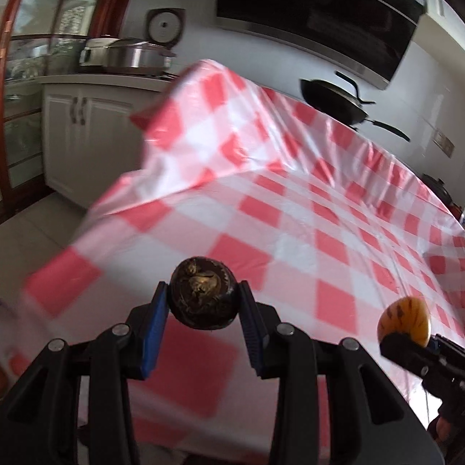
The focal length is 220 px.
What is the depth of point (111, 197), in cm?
21.1
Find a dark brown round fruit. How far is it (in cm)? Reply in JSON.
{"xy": [202, 292], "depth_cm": 10.5}
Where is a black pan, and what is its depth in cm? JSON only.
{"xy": [335, 100], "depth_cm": 56.3}
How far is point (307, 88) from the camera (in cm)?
62.0
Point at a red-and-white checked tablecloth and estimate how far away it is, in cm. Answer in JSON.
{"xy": [296, 219], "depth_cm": 29.9}
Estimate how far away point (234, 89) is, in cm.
30.3
